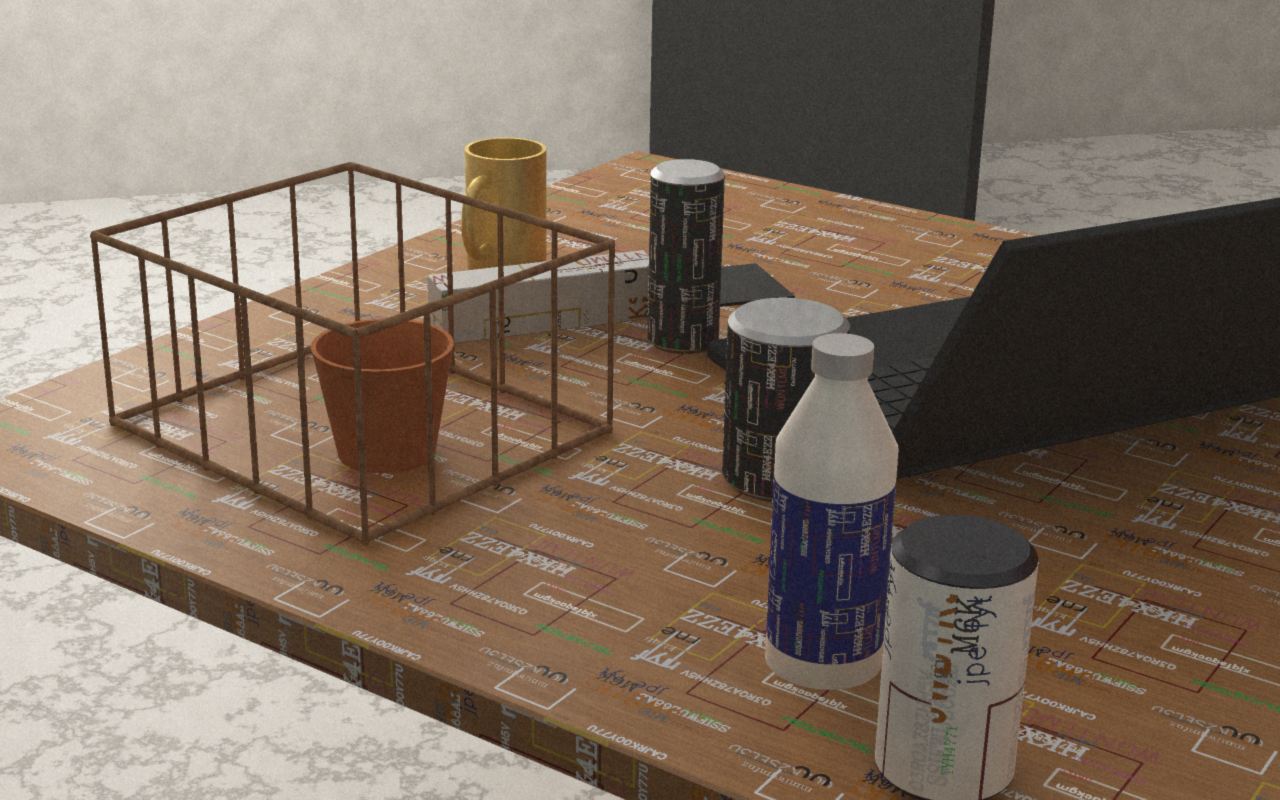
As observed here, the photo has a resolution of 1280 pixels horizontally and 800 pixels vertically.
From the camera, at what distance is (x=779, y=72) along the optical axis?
12.294 feet

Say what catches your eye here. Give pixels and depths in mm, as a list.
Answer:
- bottle (832, 525): 935 mm
- cup (383, 393): 1163 mm

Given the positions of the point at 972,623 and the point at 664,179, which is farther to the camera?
the point at 664,179

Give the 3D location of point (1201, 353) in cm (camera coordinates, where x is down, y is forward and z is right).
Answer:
(-3.0, 122.9, 36.3)

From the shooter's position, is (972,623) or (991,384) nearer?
(972,623)

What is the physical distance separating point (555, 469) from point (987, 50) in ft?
8.257

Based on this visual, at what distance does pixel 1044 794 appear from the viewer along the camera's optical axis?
0.892 m

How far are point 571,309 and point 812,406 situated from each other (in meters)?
0.516

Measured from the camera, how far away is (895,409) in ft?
4.171

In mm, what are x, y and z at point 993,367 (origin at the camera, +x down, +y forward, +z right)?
(-19, 1132, 211)

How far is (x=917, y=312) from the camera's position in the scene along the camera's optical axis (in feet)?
4.726

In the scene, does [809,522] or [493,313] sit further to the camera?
[493,313]

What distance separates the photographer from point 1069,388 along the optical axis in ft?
3.921

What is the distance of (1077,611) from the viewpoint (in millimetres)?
1051

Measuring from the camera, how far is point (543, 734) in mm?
948

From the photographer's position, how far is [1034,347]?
1131 millimetres

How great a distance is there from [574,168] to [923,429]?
9.767 feet

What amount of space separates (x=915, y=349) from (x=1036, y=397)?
0.636ft
